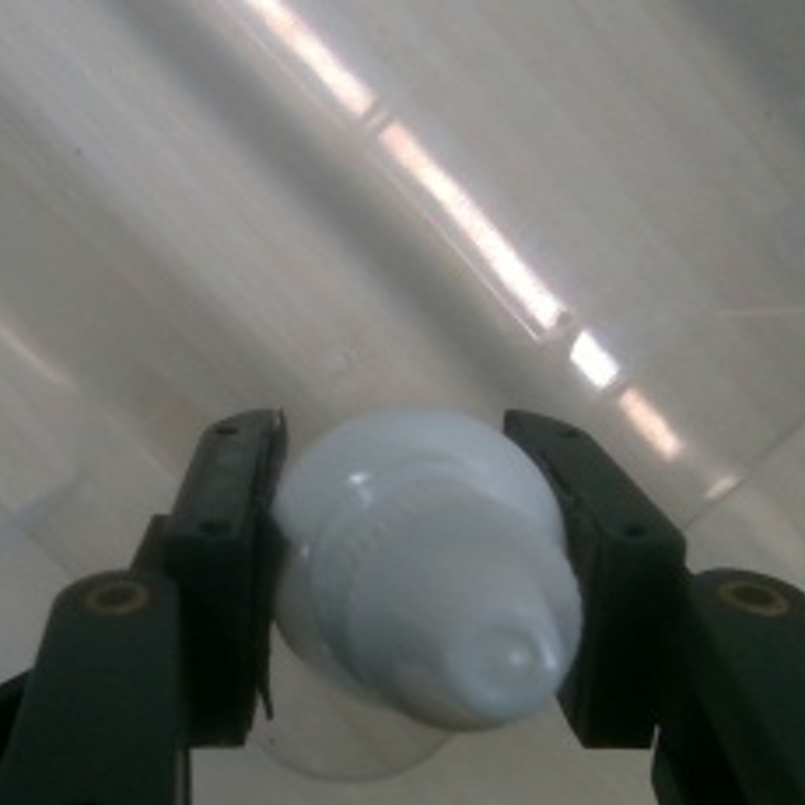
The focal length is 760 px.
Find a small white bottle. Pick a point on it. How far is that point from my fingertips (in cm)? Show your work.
Where the fingertips would meet: at (377, 464), depth ≈ 11.2 cm
Small white bottle: at (418, 579), depth ≈ 6.8 cm
Ahead = object depth - fingertip depth = 6.8 - 11.2 = -4.4 cm
Right of the fingertips ≈ 0.0 cm
Down from the fingertips ≈ 0.8 cm
Distance = sqrt(ahead^2 + right^2 + down^2) = sqrt((-4.4)^2 + 0.0^2 + 0.8^2) = 4.5 cm
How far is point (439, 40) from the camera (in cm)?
14.0
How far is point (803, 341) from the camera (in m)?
0.148
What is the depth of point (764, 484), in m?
0.153
